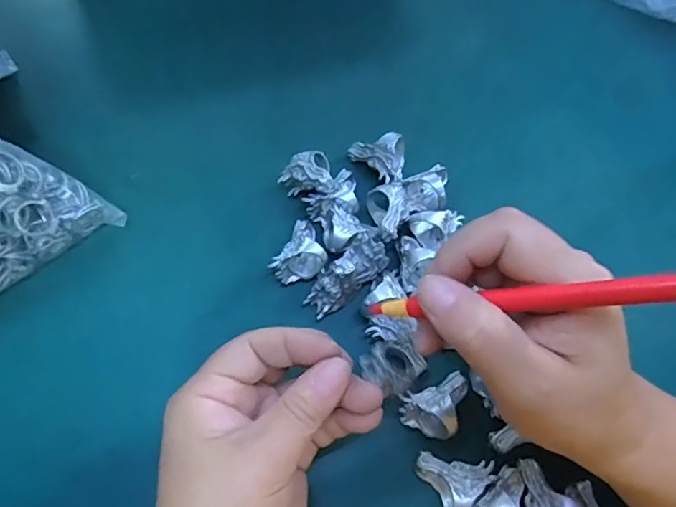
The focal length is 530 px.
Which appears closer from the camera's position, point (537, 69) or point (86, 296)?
point (86, 296)

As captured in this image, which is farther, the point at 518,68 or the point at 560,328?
the point at 518,68

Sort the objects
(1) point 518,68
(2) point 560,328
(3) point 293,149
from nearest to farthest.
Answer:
(2) point 560,328 → (3) point 293,149 → (1) point 518,68

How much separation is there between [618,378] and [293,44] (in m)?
0.336

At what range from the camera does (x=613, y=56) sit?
0.422 meters

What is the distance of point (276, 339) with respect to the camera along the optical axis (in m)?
0.234

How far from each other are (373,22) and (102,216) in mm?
260

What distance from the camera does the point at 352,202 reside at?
329 millimetres

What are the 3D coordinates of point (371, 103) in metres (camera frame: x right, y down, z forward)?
(0.025, -0.112, 0.396)

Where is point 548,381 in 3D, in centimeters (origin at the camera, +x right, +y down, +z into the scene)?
(7.3, 4.5, 18.4)

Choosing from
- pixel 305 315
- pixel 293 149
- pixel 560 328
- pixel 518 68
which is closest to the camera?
pixel 560 328

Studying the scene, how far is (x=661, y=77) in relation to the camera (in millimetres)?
417

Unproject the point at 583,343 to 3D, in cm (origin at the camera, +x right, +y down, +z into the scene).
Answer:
(8.7, 3.2, 18.7)

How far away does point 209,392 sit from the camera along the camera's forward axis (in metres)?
0.225

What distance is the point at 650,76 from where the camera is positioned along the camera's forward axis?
1.373 feet

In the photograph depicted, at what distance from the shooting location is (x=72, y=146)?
359 mm

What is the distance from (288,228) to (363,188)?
0.057 metres

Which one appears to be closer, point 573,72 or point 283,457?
point 283,457

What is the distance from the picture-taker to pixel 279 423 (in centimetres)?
21.3

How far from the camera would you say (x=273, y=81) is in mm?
396

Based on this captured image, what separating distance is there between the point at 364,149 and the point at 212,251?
11.9 centimetres

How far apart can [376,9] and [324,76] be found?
0.089 m

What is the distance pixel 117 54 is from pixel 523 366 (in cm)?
37.1
